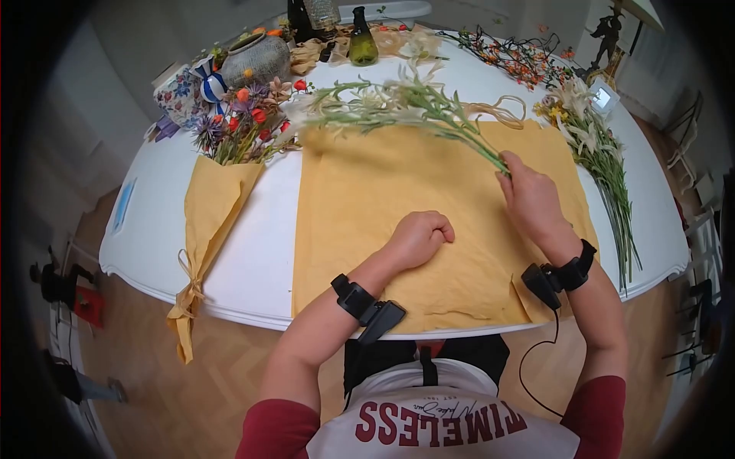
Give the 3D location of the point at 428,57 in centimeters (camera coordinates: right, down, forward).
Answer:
(15.0, -52.1, 57.8)

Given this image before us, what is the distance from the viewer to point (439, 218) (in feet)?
1.03

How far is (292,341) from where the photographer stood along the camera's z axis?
0.25 meters

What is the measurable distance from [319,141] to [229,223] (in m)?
0.23

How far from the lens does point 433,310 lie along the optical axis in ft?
0.99

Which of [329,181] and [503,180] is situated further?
[329,181]

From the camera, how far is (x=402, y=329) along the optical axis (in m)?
0.31

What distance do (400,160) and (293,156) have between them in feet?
0.73

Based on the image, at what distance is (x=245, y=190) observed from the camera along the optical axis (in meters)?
0.39

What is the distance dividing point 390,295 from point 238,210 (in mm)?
306

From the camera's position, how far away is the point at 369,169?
0.42 m

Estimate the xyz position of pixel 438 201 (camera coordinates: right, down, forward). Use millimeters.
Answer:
(97, -41, 378)

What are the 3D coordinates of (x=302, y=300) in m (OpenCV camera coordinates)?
(-0.118, 0.113, 0.336)

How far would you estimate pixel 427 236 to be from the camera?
30.1 cm

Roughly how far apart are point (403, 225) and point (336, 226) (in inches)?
4.21

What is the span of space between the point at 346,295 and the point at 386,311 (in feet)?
0.18

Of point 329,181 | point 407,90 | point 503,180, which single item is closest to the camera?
point 503,180

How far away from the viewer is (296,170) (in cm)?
43.9

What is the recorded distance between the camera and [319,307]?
10.74 inches

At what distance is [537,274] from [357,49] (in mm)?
736

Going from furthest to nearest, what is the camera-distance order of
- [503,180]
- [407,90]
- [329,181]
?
[329,181] > [407,90] > [503,180]

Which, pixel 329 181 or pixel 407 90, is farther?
pixel 329 181
